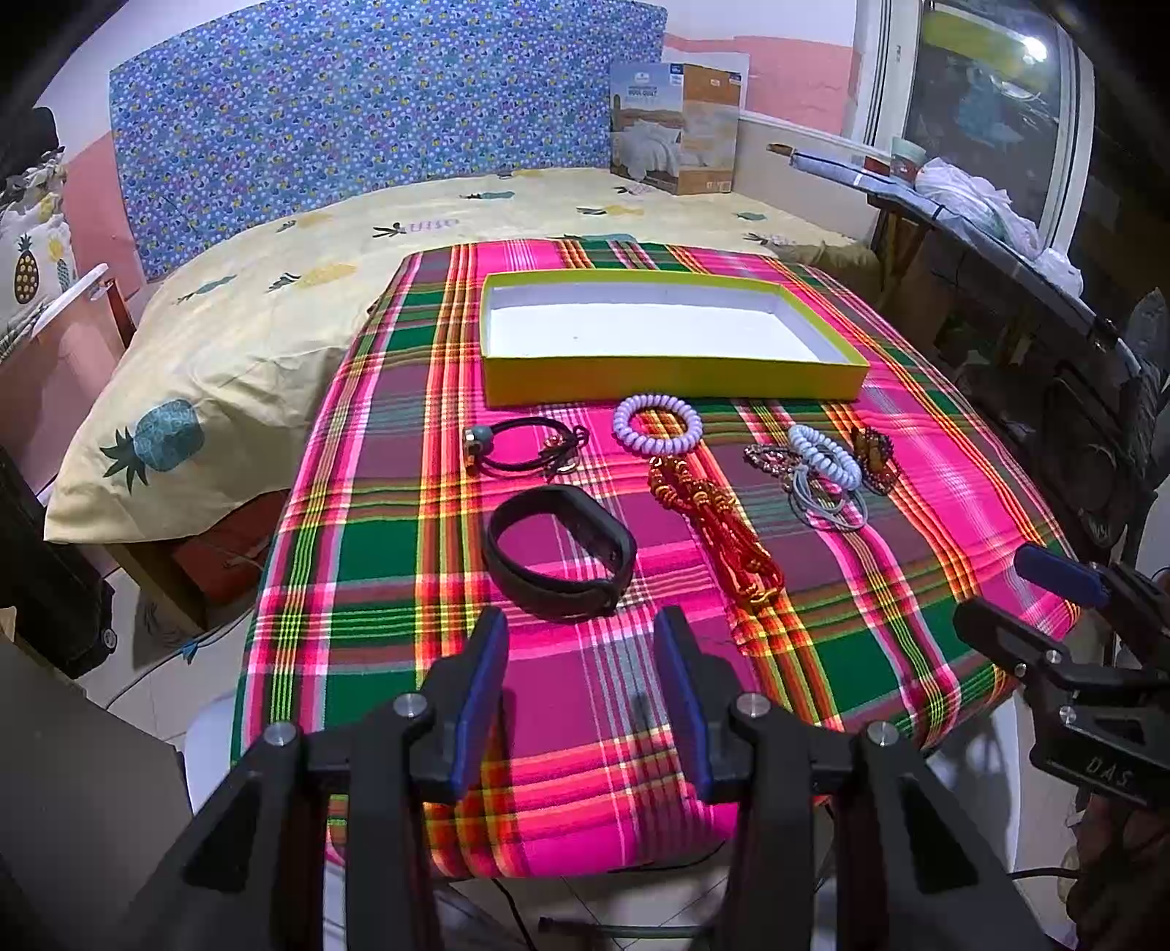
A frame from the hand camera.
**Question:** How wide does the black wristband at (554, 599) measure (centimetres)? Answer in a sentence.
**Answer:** The width of the black wristband at (554, 599) is 6.6 cm.

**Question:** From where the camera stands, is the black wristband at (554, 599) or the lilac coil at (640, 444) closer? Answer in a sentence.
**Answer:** Depth-wise, of the black wristband at (554, 599) and the lilac coil at (640, 444), the nearer is the black wristband.

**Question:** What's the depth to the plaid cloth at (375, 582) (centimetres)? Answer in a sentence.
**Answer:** The plaid cloth at (375, 582) is at a depth of 17.5 cm.

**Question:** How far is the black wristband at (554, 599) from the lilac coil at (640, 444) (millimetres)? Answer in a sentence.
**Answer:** The Euclidean distance from the black wristband at (554, 599) to the lilac coil at (640, 444) measures 105 mm.

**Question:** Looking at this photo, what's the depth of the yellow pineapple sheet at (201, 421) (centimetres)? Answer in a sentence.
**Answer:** From the viewpoint of this photo, the yellow pineapple sheet at (201, 421) is 40.6 cm away.

